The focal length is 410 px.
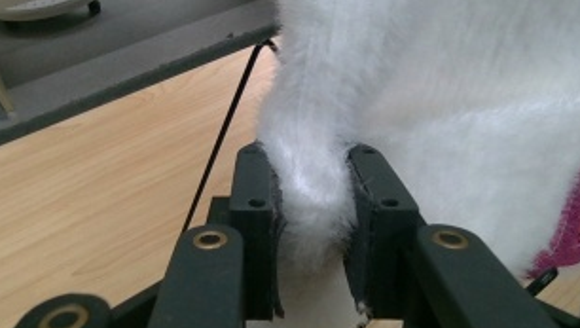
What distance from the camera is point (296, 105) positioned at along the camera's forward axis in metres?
0.088

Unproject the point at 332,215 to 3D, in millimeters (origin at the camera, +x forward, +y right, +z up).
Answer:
(87, 9, -11)

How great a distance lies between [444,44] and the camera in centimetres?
9.9

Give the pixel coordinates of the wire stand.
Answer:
(224,129)

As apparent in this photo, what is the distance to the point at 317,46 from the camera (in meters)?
0.085

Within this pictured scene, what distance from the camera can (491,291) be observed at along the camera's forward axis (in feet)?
0.185

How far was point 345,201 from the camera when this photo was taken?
88 millimetres

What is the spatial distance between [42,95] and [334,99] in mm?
1537

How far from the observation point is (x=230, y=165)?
0.385m

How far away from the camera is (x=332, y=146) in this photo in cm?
9.2

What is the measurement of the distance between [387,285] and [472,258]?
21 millimetres

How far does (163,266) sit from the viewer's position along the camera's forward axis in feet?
1.040

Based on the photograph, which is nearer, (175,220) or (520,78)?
(520,78)

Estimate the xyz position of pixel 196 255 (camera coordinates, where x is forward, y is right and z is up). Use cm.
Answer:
(6.4, -1.5, -1.4)

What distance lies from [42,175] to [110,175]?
6.6 cm

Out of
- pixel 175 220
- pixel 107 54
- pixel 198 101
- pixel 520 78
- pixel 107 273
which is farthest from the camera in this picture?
pixel 107 54

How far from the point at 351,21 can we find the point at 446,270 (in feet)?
0.167
